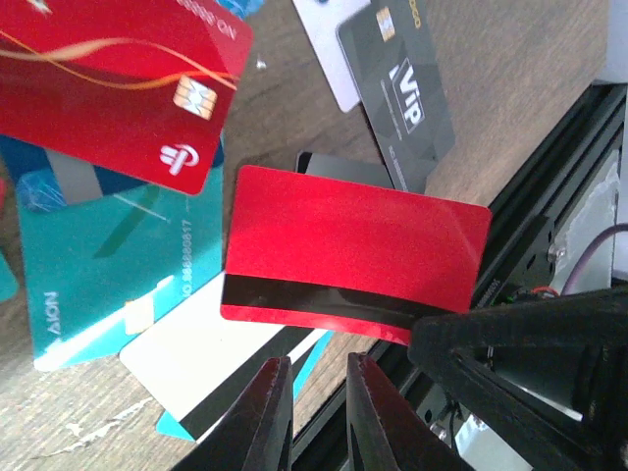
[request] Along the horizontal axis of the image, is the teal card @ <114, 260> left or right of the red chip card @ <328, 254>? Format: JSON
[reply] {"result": "left"}
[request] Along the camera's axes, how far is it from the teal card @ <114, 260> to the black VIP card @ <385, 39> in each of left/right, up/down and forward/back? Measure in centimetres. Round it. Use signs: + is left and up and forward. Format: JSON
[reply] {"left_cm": -9, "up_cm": 9, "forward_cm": 5}
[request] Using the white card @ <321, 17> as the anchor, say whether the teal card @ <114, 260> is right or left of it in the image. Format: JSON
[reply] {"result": "left"}
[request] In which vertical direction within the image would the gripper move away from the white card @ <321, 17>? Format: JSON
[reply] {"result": "down"}
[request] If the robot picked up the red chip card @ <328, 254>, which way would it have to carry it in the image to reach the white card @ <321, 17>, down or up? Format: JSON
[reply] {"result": "up"}
